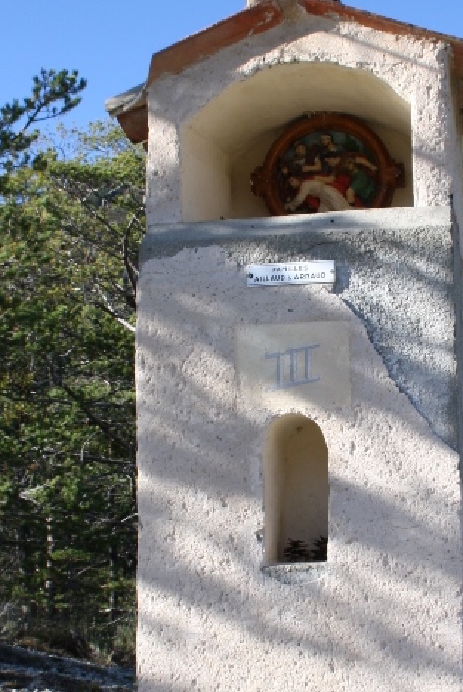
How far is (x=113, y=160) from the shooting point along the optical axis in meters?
13.0

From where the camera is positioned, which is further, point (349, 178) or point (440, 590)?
point (349, 178)

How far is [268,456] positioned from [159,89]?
5.78 ft

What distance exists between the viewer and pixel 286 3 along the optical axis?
506 centimetres

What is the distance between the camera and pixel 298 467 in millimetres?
5461

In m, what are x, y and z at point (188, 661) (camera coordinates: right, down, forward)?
(-0.18, 1.31, 4.64)

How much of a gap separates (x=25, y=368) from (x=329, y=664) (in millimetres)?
6810

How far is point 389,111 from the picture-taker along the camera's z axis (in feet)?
17.6

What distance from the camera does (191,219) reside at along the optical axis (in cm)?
522

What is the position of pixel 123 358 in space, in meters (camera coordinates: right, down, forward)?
(-1.15, 0.14, 12.31)

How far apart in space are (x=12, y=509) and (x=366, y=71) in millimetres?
6250

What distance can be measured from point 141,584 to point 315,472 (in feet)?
3.70

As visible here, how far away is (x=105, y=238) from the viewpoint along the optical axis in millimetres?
13042

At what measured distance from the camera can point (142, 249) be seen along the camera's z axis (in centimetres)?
511

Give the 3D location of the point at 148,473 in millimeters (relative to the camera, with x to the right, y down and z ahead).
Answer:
(-350, 546, 4820)

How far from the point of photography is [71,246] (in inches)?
515

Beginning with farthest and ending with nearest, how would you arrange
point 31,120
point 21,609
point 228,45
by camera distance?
point 21,609
point 31,120
point 228,45

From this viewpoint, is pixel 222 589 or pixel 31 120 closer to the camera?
pixel 222 589

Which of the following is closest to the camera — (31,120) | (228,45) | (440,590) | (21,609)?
(440,590)

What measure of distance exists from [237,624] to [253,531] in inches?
15.2

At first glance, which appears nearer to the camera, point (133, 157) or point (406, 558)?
point (406, 558)

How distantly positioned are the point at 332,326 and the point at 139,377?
2.85 feet

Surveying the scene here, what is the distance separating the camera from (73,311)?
12.1 m
